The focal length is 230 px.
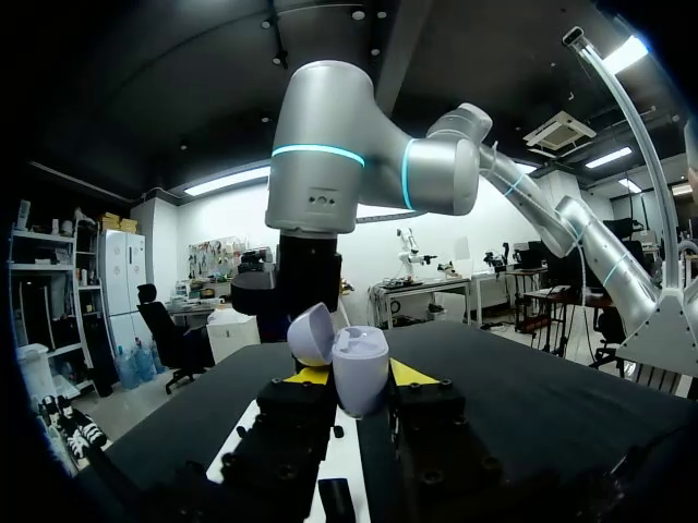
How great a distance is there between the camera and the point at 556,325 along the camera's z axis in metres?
2.103

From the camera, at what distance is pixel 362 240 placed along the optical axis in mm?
3063

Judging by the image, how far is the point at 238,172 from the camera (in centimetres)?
254.3

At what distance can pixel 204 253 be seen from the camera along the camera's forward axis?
292.7cm

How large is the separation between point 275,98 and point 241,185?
4.870ft

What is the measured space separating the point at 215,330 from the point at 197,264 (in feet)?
5.856

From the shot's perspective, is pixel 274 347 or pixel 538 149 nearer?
pixel 274 347

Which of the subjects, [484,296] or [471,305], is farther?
[484,296]

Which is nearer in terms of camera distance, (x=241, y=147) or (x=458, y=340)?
(x=458, y=340)

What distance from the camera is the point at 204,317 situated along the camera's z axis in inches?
109.25

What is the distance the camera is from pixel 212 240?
2953 millimetres

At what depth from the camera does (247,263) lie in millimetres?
2534

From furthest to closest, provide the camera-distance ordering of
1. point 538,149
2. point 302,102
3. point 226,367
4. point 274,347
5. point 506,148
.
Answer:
1. point 506,148
2. point 538,149
3. point 274,347
4. point 226,367
5. point 302,102

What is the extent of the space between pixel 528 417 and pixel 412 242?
265.7cm

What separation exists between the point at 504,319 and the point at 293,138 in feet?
11.623

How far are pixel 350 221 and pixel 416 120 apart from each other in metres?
3.528

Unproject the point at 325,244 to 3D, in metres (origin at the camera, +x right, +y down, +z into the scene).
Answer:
(-0.038, -0.029, 0.219)

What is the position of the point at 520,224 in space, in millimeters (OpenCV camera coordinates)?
(2670, -852, 3238)

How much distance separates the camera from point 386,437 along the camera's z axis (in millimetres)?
209

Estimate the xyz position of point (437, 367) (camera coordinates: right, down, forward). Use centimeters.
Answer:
(13.1, 16.9, 37.8)

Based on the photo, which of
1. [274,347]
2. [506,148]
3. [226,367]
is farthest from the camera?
[506,148]

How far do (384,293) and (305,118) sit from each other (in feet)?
6.944

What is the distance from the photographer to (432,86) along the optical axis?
2.153 m
